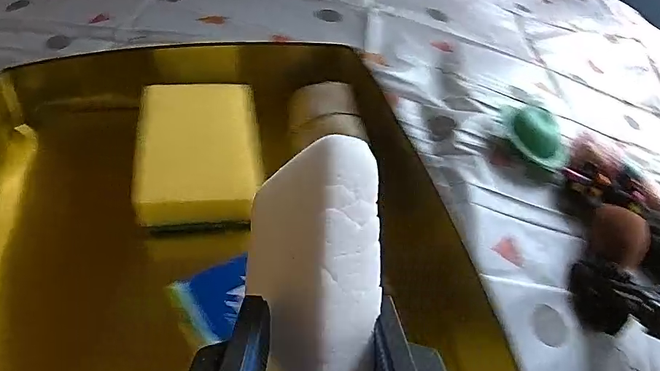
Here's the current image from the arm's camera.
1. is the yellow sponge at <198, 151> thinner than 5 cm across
No
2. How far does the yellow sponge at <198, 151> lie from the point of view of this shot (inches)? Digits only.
10.1
